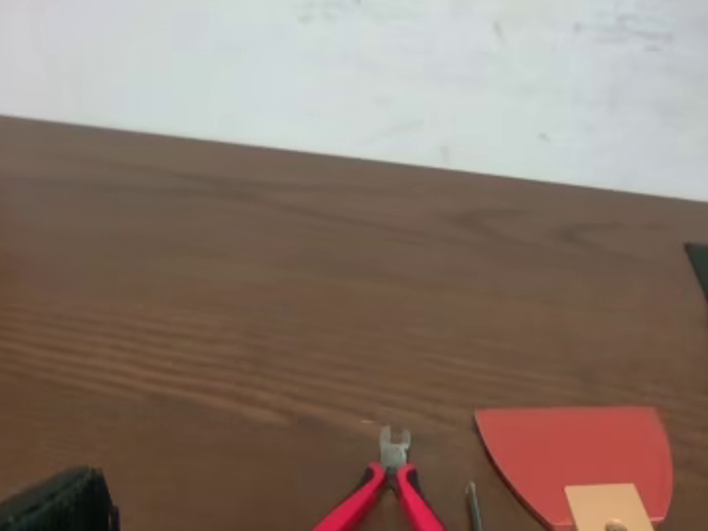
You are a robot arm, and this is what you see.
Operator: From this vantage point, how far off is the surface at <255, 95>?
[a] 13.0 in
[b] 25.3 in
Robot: b
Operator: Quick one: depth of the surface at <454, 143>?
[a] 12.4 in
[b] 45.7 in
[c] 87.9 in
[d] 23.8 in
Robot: d
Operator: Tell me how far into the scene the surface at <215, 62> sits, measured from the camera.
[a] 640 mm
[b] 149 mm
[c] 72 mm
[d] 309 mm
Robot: a
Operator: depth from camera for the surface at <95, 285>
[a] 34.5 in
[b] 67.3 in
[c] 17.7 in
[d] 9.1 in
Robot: c
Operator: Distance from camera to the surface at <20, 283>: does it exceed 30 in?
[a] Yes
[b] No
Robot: b
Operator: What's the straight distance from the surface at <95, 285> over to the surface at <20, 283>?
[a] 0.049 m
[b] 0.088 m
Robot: a
